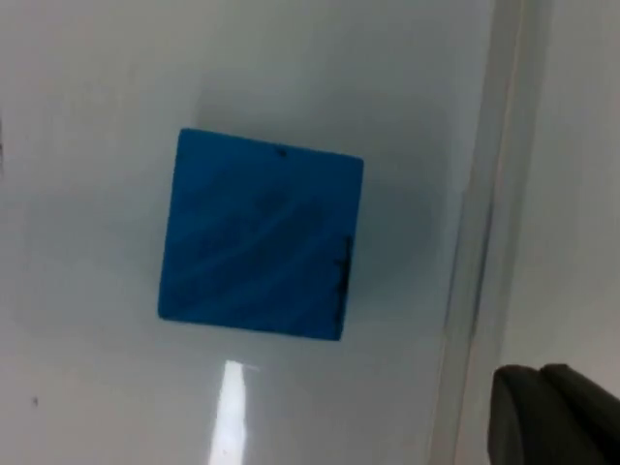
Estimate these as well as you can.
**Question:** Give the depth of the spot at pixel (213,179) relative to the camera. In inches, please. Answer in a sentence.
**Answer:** The distance between the lens and the spot at pixel (213,179) is 6.1 in.

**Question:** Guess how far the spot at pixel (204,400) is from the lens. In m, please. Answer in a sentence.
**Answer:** The estimated depth of the spot at pixel (204,400) from the camera is 0.206 m.

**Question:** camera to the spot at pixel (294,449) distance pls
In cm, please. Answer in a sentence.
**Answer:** The range from the camera to the spot at pixel (294,449) is 20.8 cm.

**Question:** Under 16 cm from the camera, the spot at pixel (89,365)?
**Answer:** no

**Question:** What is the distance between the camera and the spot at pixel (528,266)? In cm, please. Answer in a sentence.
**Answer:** The depth of the spot at pixel (528,266) is 21.8 cm.

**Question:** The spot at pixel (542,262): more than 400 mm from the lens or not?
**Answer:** no

